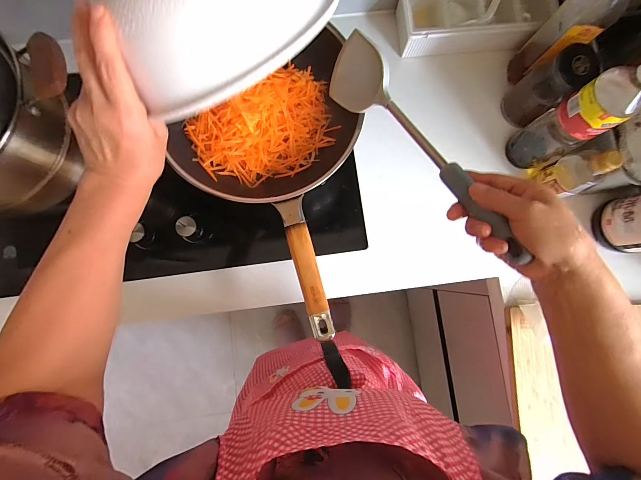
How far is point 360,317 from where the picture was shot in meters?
1.49

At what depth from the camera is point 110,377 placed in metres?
1.33

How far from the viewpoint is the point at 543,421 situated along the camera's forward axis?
21.13 inches

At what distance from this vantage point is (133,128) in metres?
0.27

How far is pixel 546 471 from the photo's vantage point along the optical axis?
52.7 centimetres

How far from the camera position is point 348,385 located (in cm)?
42.6

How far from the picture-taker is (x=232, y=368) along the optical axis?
4.392 feet

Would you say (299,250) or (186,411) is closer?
(299,250)

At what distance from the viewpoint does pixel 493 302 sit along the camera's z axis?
63.4 centimetres

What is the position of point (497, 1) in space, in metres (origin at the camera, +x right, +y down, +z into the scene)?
(0.375, -0.507, 0.645)

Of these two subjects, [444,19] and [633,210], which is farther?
[444,19]

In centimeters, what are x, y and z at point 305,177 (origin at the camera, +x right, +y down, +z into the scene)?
(-2.6, -10.8, 53.0)

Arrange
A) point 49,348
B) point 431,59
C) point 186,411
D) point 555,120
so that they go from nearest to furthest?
point 49,348 → point 555,120 → point 431,59 → point 186,411

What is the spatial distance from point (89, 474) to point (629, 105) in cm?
73.4

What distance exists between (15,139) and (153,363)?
1.22 metres

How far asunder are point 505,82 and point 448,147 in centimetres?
20.0

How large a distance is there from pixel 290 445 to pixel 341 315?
1.15 meters

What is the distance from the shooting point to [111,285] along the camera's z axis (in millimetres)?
295

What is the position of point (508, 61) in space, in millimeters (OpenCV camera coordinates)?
(416, -397, 674)

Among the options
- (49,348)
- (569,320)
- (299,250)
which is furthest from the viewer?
(299,250)

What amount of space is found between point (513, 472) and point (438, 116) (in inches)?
25.41

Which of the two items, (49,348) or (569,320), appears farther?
(569,320)

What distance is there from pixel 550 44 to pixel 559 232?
516 mm
